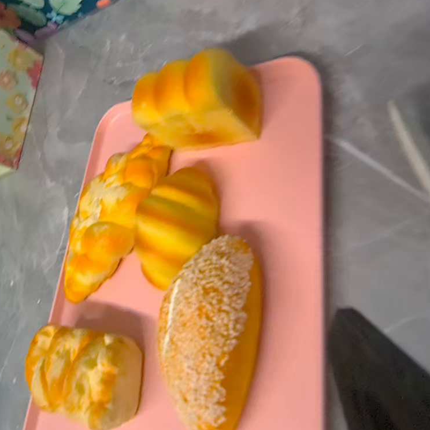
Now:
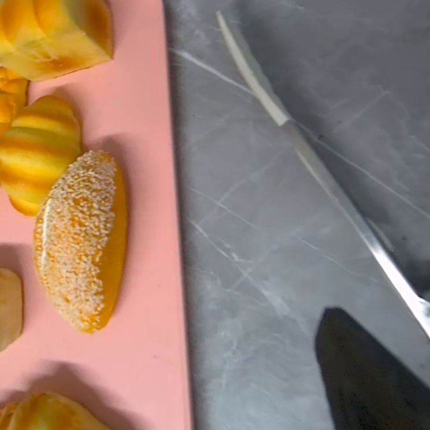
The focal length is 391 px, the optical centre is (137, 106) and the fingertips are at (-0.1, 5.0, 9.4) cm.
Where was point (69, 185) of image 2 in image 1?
[200, 270]
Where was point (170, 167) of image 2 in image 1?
[317, 275]
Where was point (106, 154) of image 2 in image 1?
[242, 242]
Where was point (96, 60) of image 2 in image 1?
[241, 138]
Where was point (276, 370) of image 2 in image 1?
out of view
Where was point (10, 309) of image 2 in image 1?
[129, 384]
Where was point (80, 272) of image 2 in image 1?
[202, 372]
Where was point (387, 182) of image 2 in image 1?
out of view
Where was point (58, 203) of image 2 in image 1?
[186, 287]
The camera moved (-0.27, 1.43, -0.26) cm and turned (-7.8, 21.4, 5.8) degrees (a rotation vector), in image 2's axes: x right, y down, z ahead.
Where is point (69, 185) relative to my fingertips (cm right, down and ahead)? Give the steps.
Match in image 1: (200, 270)
Lens distortion: small, but non-square pixels can throw off triangulation
Depth by eye ≈ 26.9 cm
Right of the camera ≈ -4.7 cm
Down from the camera ≈ 5.1 cm
Offset = (right, down, depth) - fingertips = (-4.7, 5.1, 26.9) - (-0.1, 5.0, 9.4) = (-4.6, 0.1, 17.5) cm
Would closing now pinch that exact spot? no
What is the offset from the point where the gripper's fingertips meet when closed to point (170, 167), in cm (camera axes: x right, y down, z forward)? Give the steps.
Match in image 1: (317, 275)
Lens distortion: small, but non-square pixels can throw off triangulation
Depth by eye ≈ 28.0 cm
Right of the camera ≈ 2.4 cm
Down from the camera ≈ 4.1 cm
Offset = (right, down, depth) - fingertips = (2.4, 4.1, 28.0) - (-0.1, 5.0, 9.4) = (2.5, -0.9, 18.6) cm
Would closing now pinch that exact spot? no
